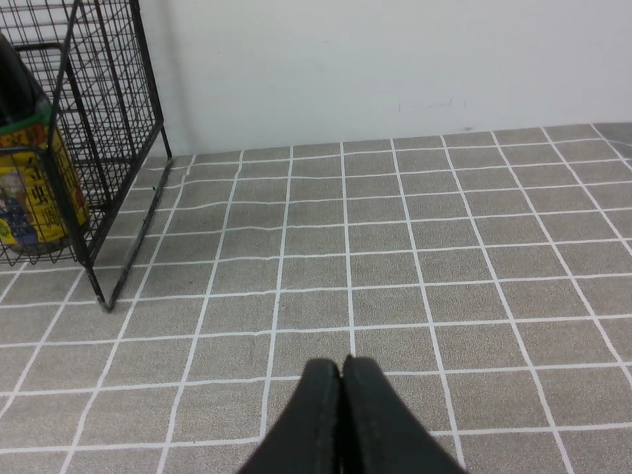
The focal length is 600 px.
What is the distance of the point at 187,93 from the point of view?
56.5 cm

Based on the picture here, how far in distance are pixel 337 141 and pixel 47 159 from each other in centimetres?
31.9

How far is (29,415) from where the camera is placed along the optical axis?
0.327 m

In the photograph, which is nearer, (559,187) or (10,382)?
(10,382)

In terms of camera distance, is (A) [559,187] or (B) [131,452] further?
(A) [559,187]

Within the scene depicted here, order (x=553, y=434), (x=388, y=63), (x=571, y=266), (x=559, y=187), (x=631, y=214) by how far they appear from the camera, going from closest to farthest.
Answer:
(x=553, y=434), (x=571, y=266), (x=631, y=214), (x=559, y=187), (x=388, y=63)

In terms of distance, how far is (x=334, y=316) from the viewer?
14.84 inches

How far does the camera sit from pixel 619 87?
1.842ft

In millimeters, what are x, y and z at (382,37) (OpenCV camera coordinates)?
(59, -177, 534)

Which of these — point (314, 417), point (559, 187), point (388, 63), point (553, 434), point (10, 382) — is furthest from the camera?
point (388, 63)

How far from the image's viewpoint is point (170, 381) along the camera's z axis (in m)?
0.340

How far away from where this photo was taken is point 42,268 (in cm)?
44.5

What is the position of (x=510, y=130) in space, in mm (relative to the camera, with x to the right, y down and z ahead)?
(191, -105, 588)

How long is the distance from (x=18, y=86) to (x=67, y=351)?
15.7cm

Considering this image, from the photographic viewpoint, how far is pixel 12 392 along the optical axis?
1.121ft

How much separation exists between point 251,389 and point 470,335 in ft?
0.435

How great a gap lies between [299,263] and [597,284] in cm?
19.8

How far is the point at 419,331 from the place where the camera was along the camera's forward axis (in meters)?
0.360

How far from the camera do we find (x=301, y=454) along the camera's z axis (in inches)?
3.13

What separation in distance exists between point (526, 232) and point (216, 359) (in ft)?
0.795

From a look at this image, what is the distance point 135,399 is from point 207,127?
1.058ft

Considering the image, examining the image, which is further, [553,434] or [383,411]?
[553,434]

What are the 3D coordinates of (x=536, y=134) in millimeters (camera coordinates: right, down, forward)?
(212, -98, 575)
